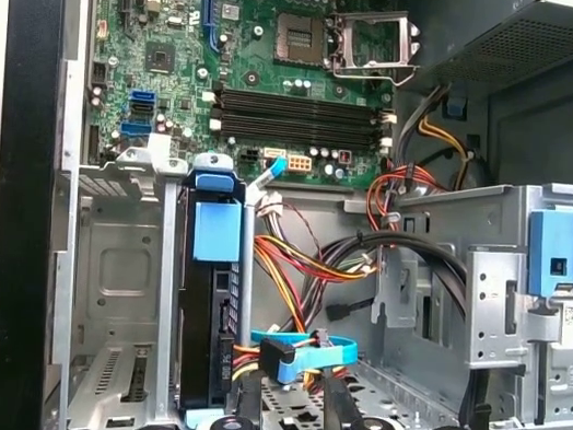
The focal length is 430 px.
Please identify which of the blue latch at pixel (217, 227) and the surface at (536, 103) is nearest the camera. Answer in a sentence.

For the blue latch at pixel (217, 227) versus the surface at (536, 103), closer to the camera is the blue latch at pixel (217, 227).

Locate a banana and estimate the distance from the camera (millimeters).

I can't find the banana in this picture.

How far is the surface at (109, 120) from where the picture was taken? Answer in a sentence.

The surface at (109, 120) sits 314 mm from the camera.

